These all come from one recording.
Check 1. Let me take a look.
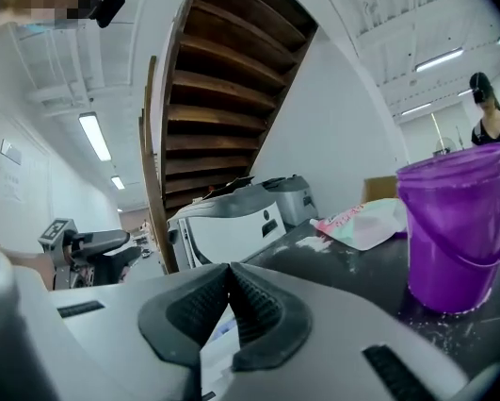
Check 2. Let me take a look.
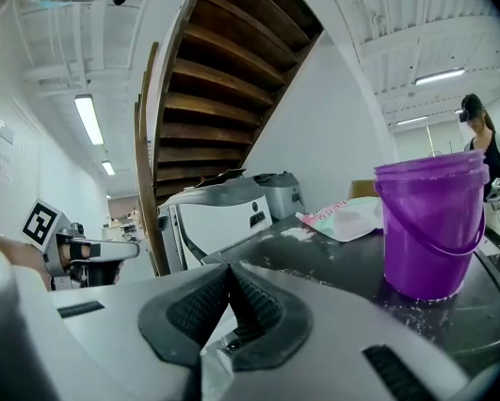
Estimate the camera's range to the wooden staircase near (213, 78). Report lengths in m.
0.90 metres
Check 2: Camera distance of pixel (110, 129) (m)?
1.68 metres
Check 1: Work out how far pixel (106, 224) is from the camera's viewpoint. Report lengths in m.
2.65 metres
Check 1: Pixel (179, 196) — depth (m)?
1.68 metres
